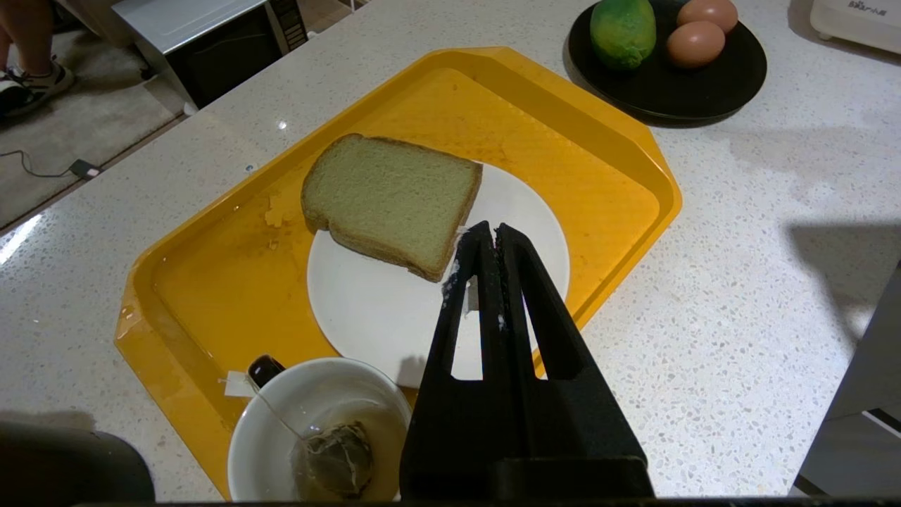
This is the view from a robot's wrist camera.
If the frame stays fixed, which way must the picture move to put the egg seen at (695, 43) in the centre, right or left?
Left
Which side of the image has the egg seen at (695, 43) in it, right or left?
Right
